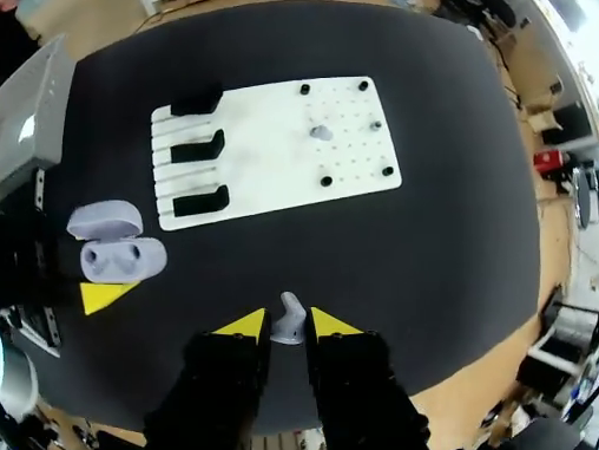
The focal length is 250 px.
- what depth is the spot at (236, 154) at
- 0.271 metres
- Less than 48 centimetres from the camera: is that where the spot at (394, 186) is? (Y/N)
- Y
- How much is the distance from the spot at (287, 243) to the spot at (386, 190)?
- 0.138 metres
